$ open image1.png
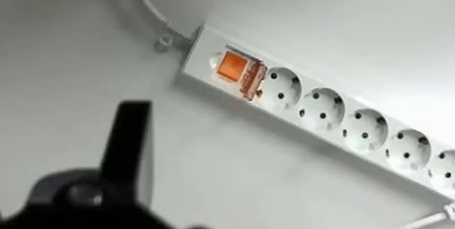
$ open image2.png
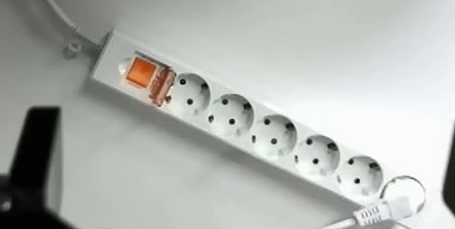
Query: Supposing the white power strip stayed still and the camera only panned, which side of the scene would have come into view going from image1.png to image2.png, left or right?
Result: right
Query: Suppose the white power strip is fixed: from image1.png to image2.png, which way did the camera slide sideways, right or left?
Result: right
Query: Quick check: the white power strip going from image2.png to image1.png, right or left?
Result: right
